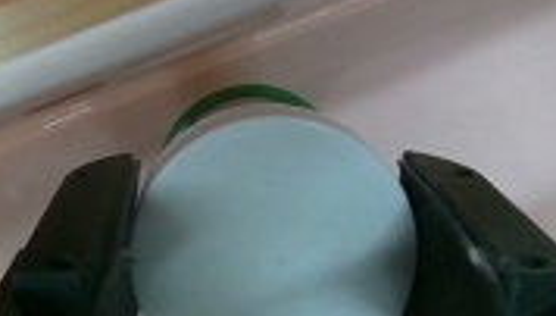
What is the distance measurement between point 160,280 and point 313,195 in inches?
0.93

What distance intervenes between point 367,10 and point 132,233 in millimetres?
106

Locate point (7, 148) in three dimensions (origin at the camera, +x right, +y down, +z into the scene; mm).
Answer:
(-68, -2, 164)

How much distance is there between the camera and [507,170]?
0.188m

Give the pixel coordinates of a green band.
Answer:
(238, 101)

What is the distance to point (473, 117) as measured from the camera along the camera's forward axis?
7.27 inches

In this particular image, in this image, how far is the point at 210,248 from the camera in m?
0.091

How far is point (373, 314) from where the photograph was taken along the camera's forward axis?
95 millimetres

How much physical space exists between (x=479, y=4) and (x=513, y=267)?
119mm

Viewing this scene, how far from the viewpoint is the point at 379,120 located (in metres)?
0.180

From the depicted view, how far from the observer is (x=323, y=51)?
6.90 inches

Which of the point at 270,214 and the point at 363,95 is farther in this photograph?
the point at 363,95

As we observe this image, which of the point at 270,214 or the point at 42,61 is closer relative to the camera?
the point at 42,61

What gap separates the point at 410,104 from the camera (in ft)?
0.595

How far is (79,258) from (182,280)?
2.0 centimetres

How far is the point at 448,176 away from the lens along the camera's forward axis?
99 millimetres

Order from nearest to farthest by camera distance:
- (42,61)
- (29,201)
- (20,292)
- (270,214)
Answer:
(42,61) → (20,292) → (270,214) → (29,201)

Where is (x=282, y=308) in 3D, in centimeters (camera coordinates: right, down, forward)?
(0.0, 2.1, 9.3)
